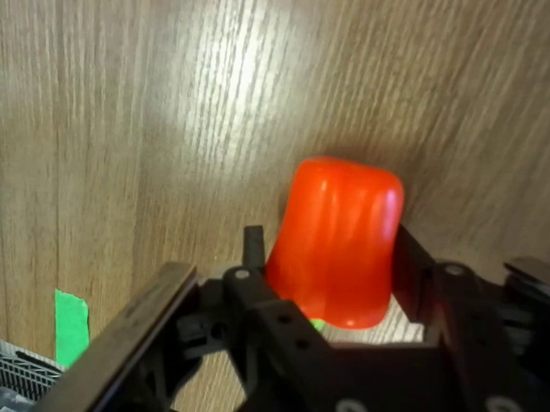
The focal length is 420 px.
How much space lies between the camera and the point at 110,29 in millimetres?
174

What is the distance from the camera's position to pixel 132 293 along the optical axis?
227mm

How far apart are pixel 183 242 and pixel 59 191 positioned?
71mm

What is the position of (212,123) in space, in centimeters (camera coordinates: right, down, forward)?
(-2.7, -3.5, 18.0)

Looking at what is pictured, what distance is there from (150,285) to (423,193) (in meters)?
0.112

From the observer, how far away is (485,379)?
0.252 ft

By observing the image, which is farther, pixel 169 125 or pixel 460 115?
pixel 169 125

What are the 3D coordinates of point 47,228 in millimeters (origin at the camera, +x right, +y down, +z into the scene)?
(-124, 12, 223)

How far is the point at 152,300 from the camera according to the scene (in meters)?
0.109

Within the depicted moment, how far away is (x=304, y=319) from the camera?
96mm

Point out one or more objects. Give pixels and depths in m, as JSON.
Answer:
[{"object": "pepper", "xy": [336, 241], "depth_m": 0.147}]

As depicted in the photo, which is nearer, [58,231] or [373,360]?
[373,360]

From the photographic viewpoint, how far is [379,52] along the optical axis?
0.155 meters

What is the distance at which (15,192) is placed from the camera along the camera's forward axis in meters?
0.220

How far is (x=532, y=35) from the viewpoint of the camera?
0.143 m

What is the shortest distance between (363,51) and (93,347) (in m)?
0.131

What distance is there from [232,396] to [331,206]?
151 mm

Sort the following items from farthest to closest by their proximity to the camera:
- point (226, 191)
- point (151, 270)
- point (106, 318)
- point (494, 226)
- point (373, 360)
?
point (106, 318) → point (151, 270) → point (226, 191) → point (494, 226) → point (373, 360)
